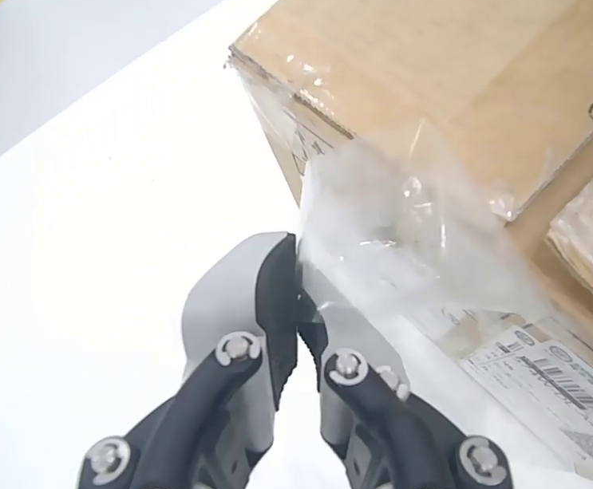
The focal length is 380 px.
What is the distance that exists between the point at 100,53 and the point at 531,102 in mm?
1575

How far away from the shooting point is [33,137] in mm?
382

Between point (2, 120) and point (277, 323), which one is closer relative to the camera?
point (277, 323)

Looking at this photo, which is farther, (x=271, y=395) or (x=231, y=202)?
(x=231, y=202)

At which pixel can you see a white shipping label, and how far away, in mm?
(584, 391), 119 mm

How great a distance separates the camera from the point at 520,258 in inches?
3.99

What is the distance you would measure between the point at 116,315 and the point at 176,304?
53 mm

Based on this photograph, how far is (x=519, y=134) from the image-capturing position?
114 mm

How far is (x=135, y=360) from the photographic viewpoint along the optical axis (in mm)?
282

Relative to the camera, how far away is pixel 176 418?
2.85 inches

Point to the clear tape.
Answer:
(407,226)

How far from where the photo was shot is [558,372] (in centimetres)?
12.5

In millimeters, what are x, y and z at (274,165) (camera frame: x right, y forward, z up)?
(-18, 318, 65)

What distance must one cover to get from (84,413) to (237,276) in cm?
25.1

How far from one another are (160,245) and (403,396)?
0.27m

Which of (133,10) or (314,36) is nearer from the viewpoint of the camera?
(314,36)

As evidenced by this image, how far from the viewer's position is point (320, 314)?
0.346 ft

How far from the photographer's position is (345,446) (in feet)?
0.28

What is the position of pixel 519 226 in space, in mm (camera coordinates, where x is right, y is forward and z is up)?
(62, 104, 5)
